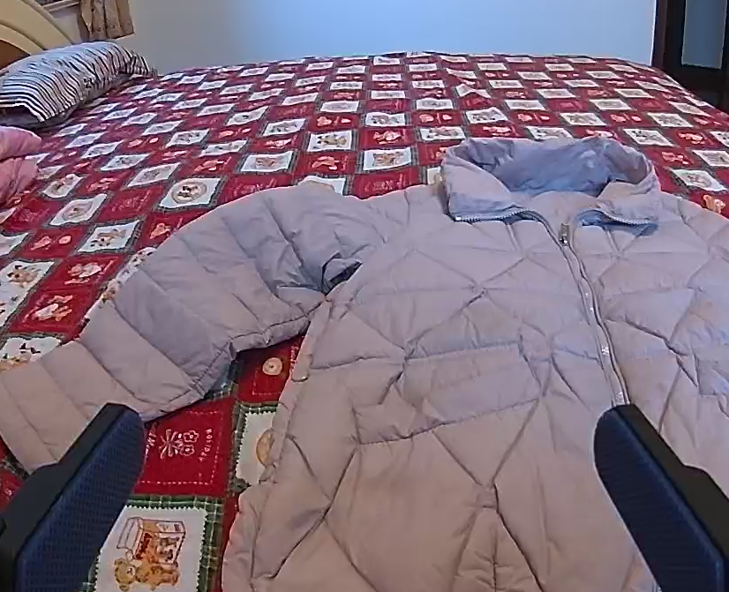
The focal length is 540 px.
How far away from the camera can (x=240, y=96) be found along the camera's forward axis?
1.25m

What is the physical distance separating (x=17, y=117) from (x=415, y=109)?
99.4 centimetres

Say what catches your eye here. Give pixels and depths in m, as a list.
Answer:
- striped pillow (53, 79): 1.165 m
- lilac quilted puffer jacket (476, 385): 0.377 m

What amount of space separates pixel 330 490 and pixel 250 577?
76 mm

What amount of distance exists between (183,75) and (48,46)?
1.792ft

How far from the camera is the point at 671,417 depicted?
1.099ft

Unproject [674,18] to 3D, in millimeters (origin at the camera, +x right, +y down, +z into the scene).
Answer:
(2437, -2110, 3331)

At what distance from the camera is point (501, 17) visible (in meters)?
2.17

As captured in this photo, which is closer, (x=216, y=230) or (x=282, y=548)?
(x=282, y=548)

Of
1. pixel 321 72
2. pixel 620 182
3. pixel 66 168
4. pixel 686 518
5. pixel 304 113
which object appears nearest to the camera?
pixel 686 518

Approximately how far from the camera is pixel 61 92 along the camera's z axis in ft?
3.89

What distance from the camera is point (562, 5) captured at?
211.8 cm

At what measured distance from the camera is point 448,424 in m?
0.35

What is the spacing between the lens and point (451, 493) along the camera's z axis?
1.010ft

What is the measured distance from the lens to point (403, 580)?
26.7 centimetres

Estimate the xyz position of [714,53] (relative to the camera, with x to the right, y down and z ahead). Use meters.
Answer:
(2.956, -1.973, 3.537)

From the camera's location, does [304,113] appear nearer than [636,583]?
No

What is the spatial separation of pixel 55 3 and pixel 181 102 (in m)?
0.93
